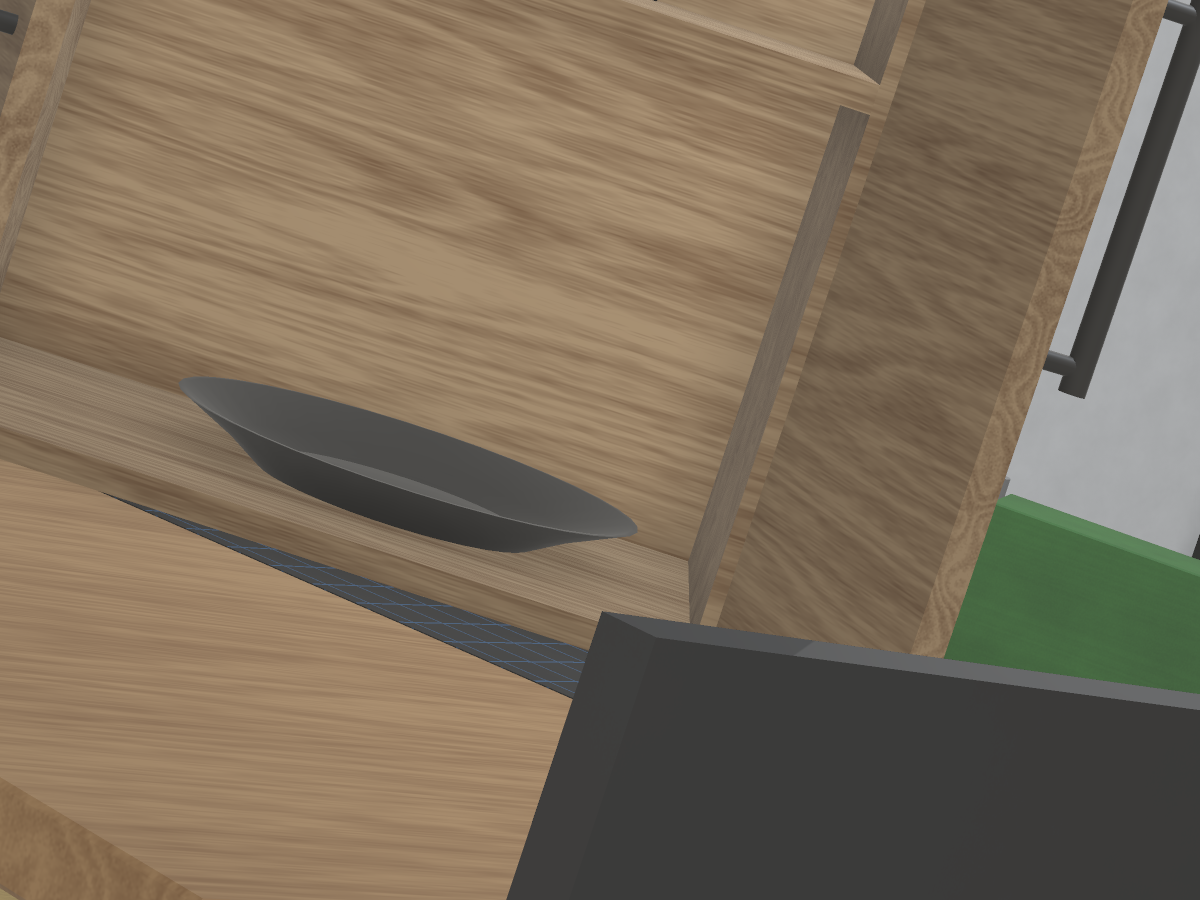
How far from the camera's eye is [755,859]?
115.6cm

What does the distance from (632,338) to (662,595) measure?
0.551ft

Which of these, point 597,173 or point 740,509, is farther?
point 597,173

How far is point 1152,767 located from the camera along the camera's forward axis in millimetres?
1280

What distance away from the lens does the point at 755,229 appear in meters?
2.046

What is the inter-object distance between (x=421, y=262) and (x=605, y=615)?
0.955 metres

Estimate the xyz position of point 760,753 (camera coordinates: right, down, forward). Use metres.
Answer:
(0.043, 0.081, 1.143)

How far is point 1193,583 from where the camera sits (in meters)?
1.939

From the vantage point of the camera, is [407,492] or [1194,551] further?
[1194,551]

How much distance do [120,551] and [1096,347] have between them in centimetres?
38.9

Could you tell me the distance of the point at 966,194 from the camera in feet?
5.545

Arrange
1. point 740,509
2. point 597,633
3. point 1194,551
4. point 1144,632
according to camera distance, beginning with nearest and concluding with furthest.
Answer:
point 597,633, point 740,509, point 1144,632, point 1194,551

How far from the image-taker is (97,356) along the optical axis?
6.753 ft

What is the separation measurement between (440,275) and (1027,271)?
48.8 centimetres

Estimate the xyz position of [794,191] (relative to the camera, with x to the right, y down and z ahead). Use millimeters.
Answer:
(92, -123, 2043)

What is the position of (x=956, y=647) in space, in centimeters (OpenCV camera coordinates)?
(16.3, 9.0, 196.5)

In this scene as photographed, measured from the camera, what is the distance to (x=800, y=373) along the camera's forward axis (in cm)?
179.3

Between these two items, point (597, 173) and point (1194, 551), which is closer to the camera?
point (597, 173)

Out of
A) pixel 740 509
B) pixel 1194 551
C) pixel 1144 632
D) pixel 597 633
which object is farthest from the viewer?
pixel 1194 551

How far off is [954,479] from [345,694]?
253 mm

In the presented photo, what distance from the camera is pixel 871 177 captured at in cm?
177.7

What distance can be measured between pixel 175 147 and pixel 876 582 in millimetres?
521

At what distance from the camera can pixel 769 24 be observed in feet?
6.673
